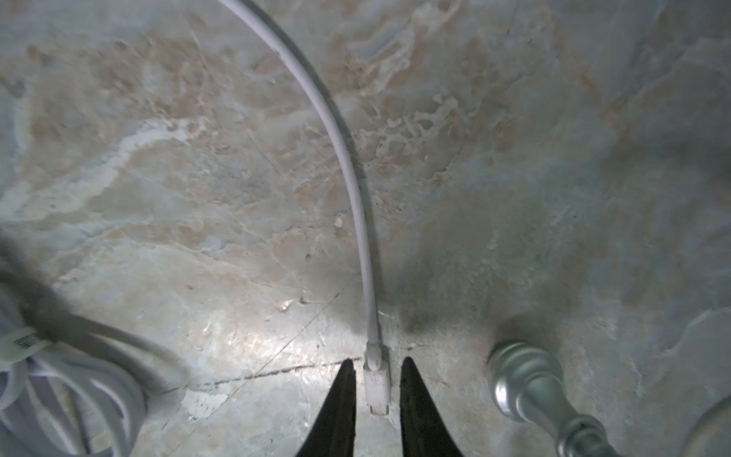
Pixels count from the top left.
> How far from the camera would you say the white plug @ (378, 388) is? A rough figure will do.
Roughly 11 cm.
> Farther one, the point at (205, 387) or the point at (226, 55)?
the point at (205, 387)
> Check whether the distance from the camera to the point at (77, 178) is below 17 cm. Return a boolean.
True
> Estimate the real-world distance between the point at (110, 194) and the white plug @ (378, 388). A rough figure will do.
Roughly 13 cm.
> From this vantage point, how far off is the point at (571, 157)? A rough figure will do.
The camera is 9 cm from the point at (571, 157).
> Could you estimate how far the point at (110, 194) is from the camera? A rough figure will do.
Maybe 10 cm.
